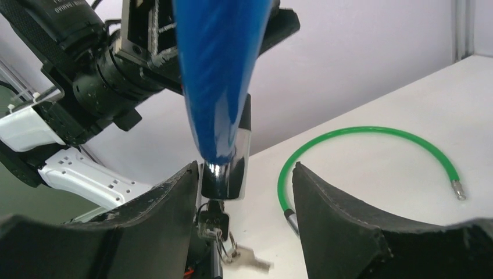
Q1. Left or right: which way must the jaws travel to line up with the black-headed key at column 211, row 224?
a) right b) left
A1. b)

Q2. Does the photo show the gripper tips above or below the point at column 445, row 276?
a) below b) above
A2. b)

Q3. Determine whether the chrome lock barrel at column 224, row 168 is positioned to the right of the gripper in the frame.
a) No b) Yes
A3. a)

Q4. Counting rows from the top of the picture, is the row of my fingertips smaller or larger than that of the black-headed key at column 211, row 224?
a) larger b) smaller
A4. b)

